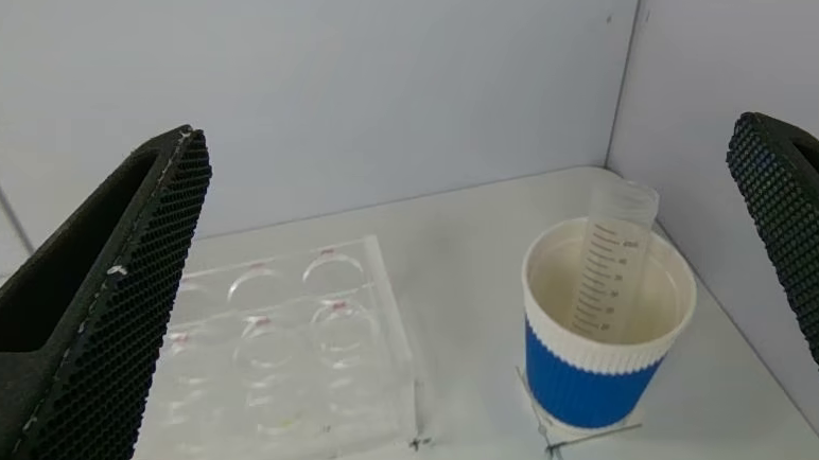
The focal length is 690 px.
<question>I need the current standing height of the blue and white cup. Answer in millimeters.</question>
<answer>91 millimeters.</answer>
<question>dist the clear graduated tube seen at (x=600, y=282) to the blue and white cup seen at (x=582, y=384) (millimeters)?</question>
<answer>48 millimeters.</answer>
